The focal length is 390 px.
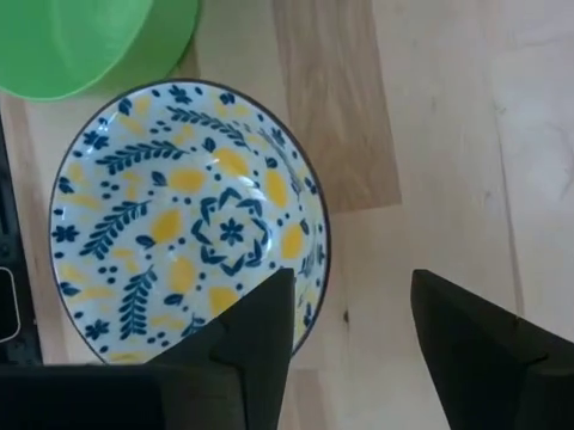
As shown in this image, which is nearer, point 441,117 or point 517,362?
point 517,362

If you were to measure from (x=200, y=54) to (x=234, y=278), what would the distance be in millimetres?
116

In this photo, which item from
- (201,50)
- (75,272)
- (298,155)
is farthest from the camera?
(201,50)

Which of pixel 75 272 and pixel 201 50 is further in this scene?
pixel 201 50

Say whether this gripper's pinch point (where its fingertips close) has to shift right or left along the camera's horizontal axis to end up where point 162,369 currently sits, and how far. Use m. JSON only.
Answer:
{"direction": "left", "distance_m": 0.031}

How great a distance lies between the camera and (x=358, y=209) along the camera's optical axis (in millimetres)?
179

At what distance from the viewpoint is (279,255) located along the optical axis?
181 mm

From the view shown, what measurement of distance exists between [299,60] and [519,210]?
12.0cm

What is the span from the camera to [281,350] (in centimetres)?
8.6

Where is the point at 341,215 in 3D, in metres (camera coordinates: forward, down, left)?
(0.182, 0.000, -0.026)

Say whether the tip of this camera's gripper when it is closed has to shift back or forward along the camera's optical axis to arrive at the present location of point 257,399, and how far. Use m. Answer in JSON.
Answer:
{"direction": "back", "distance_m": 0.040}

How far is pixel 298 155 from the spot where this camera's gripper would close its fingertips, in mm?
48

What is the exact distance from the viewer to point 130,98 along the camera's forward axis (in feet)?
0.50

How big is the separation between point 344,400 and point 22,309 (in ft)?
0.67

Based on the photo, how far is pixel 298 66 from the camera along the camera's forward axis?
0.19 m

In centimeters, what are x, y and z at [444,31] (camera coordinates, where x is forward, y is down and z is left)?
(16.2, -7.9, -6.7)

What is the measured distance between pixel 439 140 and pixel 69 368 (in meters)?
0.16

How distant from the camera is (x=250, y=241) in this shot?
0.622 ft

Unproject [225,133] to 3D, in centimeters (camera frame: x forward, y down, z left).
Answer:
(17.0, -3.5, 2.6)

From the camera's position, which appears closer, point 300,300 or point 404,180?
point 300,300

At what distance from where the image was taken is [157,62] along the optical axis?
0.19 metres

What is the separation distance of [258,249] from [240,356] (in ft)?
0.41

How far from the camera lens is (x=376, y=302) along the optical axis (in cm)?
17.8

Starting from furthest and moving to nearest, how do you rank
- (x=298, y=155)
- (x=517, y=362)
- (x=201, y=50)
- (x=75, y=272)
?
(x=201, y=50) > (x=75, y=272) > (x=298, y=155) > (x=517, y=362)

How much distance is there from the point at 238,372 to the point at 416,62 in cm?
15.5

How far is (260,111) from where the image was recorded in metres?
0.13

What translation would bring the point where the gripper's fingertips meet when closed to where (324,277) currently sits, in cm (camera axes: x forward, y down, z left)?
(2.2, 0.1, 0.6)
